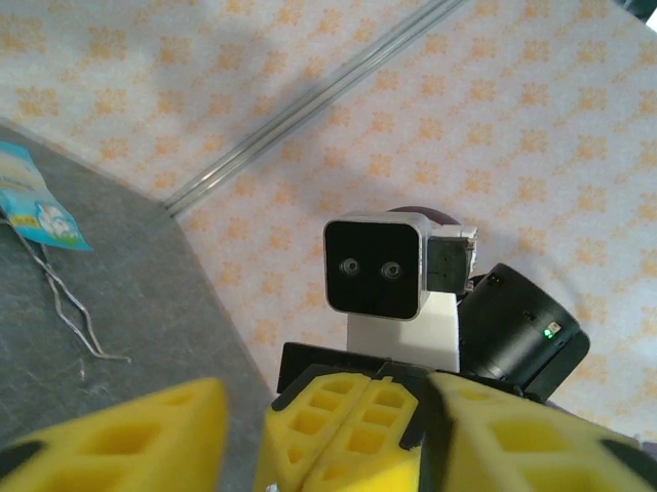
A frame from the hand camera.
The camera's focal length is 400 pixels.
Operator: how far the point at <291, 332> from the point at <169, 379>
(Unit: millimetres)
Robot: 316 millimetres.
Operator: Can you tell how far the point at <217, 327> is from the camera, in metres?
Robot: 0.68 metres.
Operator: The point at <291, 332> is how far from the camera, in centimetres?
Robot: 77 centimetres.
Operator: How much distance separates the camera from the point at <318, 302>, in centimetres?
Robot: 77 centimetres.
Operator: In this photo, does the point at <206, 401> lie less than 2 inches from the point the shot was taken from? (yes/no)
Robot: No.
